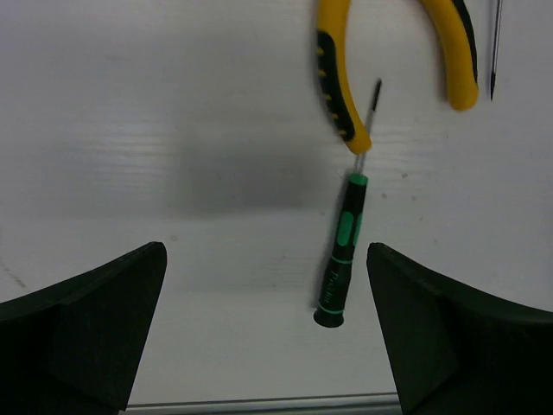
- To grab the pliers located at [450, 16] from the side while staying clear of the screwdriver located at [329, 315], approach from its left or right side, camera's view?
- Right.
- Which of the pliers located at [450, 16] or the screwdriver located at [329, 315] would a wiper moving downward from the image's top border reach sooner?
- The pliers.
- Making a two-panel strip of the pliers located at [450, 16] and the screwdriver located at [329, 315] arranged as they are in the photo, which panel goes on the left, the pliers located at [450, 16] or the screwdriver located at [329, 315]?
- The screwdriver.
- Reading the image line by line, starting at the top like a page of text, which of the pliers located at [450, 16] or the screwdriver located at [329, 315] comes earlier?
- The pliers.
- If a radar at the camera scanned the scene, which of the pliers located at [450, 16] or the screwdriver located at [329, 315] would give the longer echo delay?
- The screwdriver.
